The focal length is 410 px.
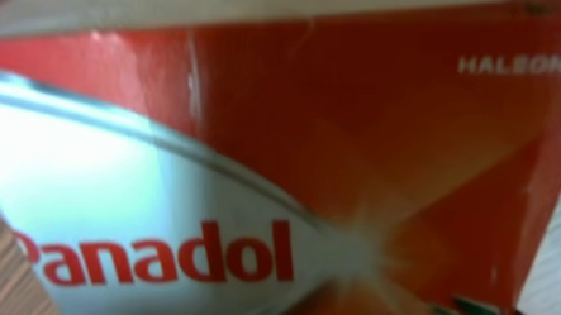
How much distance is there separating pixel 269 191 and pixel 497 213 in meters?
0.028

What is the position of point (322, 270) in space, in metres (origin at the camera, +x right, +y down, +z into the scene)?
(0.006, 0.015, 0.055)

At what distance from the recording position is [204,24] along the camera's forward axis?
0.041m

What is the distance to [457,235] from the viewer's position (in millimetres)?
52

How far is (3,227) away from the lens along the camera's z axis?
0.128 metres

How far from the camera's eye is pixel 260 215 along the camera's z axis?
0.167 ft

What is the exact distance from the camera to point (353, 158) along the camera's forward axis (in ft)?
0.153

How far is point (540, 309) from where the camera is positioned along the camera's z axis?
133 millimetres

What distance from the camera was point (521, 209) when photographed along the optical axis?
4.9cm

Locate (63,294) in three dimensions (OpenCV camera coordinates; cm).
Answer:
(-3.0, 1.9, 5.8)

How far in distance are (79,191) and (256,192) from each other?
22 millimetres

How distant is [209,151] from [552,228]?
0.107 meters

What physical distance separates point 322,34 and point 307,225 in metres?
0.023

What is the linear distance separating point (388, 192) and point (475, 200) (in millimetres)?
11

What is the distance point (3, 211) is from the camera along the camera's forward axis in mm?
53

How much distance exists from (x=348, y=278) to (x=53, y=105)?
0.137ft

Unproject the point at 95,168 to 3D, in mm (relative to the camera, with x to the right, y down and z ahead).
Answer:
(-22, 1, 49)

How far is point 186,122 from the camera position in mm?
45
